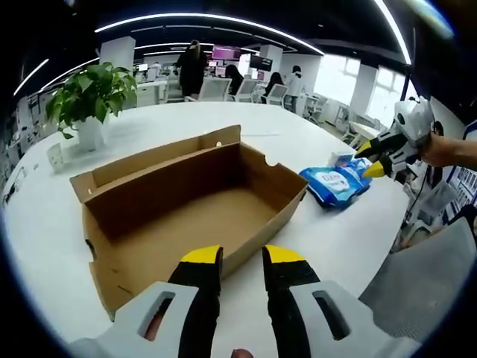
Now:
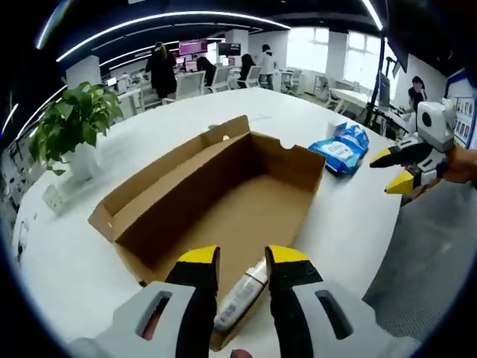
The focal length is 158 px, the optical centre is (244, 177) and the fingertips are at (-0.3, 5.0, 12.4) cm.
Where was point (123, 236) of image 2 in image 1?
[92, 200]
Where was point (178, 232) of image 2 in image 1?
[146, 217]
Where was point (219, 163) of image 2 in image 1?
[199, 164]
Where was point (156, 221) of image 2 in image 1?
[125, 199]
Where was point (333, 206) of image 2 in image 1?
[310, 236]
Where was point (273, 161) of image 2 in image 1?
[255, 176]
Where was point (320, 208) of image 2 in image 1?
[294, 233]
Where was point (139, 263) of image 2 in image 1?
[96, 228]
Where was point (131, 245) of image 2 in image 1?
[97, 210]
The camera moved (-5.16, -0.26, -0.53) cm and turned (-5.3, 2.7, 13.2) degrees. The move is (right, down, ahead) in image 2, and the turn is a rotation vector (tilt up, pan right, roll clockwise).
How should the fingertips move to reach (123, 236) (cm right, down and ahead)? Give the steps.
Match in image 1: (92, 200)
Lens distortion: too large to triangulate
Depth ≈ 13.1 cm
Right of the camera ≈ -13.7 cm
Down from the camera ≈ 6.6 cm
From the fingertips = (right, down, depth) − fingertips = (-13.7, 6.6, 13.1) − (-0.3, 5.0, 12.4) = (-13.4, 1.6, 0.7) cm
Between the fingers? no
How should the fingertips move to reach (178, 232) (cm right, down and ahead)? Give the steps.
Match in image 1: (146, 217)
Lens distortion: too large to triangulate
Depth ≈ 21.9 cm
Right of the camera ≈ -10.2 cm
Down from the camera ≈ 8.4 cm
From the fingertips = (right, down, depth) − fingertips = (-10.2, 8.4, 21.9) − (-0.3, 5.0, 12.4) = (-9.9, 3.4, 9.5) cm
Between the fingers? no
